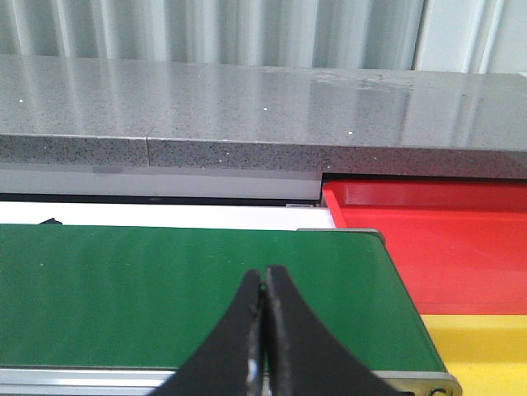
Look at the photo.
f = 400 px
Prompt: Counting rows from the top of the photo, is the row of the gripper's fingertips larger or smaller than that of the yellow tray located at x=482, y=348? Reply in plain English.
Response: The row number is smaller for the gripper's fingertips.

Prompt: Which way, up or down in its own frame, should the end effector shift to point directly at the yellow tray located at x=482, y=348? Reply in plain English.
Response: To aim directly at the yellow tray located at x=482, y=348, the end effector must shift, in its own frame, down.

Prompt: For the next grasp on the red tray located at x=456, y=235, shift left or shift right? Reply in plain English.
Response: To center on the red tray located at x=456, y=235, the arm must translate right.

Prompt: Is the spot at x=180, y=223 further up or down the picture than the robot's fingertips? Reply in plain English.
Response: The spot at x=180, y=223 is further up in the picture.

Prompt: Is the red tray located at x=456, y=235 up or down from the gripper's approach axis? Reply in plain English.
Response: In the gripper's frame, the vertical direction toward the red tray located at x=456, y=235 is down.

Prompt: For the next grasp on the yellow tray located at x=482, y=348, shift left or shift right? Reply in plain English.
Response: To center on the yellow tray located at x=482, y=348, the arm must translate right.

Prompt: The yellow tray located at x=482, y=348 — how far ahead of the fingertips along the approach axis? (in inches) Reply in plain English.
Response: The fingertips would draw level with the yellow tray located at x=482, y=348 after a forward move of 6.1 inches.

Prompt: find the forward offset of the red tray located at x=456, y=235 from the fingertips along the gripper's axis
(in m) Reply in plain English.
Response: The forward distance from the fingertips along the gripper's axis to the red tray located at x=456, y=235 is 0.342 meters.

